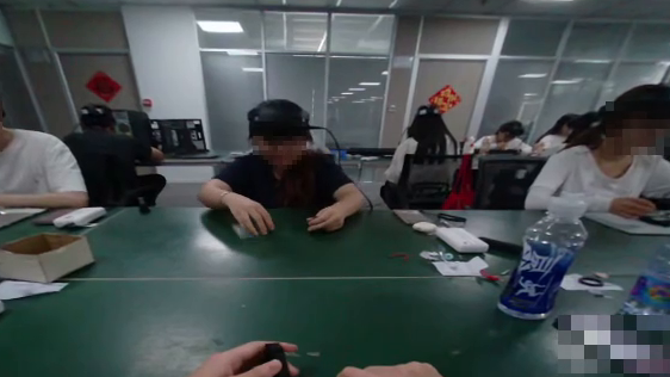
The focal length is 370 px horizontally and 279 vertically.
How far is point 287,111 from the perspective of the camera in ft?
3.840

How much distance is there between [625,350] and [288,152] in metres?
1.024

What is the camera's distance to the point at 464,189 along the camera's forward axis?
2.572 meters

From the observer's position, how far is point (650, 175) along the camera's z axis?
152.1 centimetres

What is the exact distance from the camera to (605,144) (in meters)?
1.466

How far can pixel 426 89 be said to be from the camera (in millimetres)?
6750

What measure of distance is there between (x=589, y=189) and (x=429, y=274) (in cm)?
112.5

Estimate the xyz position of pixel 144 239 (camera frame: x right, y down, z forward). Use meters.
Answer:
(-0.461, 0.156, 0.859)

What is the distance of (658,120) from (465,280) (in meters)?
1.196

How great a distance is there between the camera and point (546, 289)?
50.9cm

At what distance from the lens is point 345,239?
934 mm

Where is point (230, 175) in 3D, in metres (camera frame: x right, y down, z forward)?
(-0.339, -0.048, 1.247)

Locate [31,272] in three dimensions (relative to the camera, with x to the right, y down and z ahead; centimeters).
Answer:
(-51.2, 17.7, 56.3)

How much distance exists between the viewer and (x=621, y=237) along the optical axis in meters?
1.085

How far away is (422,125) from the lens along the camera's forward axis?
277.6cm
